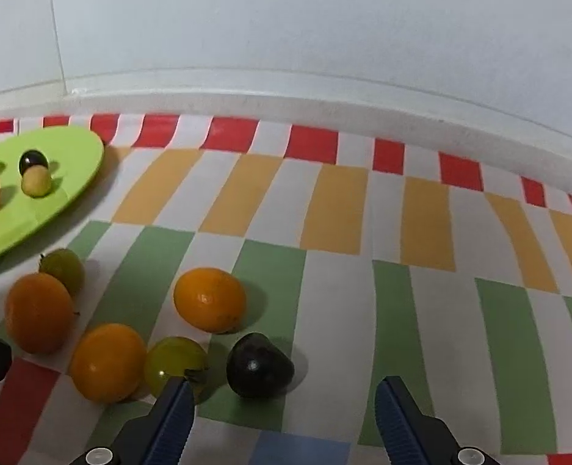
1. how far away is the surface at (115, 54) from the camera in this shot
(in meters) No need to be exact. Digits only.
0.32
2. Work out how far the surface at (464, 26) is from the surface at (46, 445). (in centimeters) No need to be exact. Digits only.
40
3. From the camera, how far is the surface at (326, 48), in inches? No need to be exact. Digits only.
12
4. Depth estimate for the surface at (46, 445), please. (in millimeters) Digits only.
122
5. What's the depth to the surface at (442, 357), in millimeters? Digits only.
171
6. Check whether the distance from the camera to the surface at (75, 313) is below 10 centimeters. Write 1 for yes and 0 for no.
0
